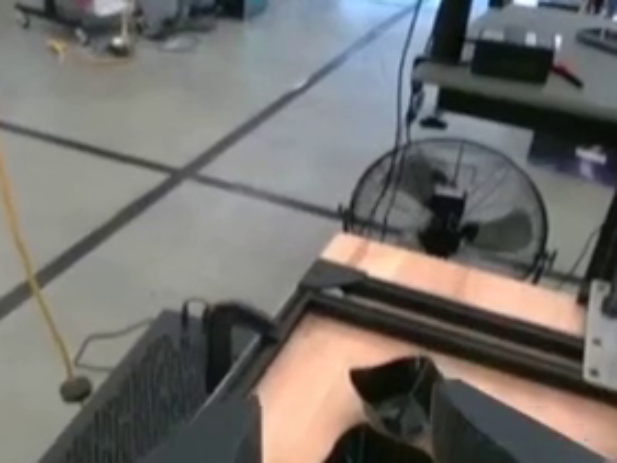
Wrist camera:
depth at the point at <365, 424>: 1.9 ft
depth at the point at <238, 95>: 12.1 ft
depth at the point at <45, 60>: 12.9 ft
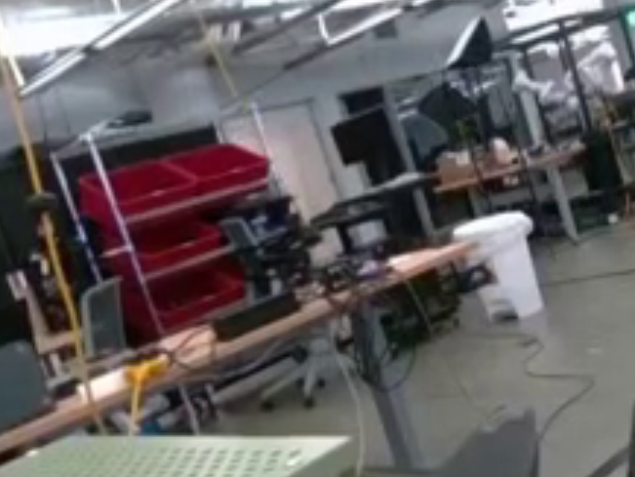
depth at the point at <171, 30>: 16.7 ft
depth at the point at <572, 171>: 17.2 ft
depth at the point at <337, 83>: 16.9 ft
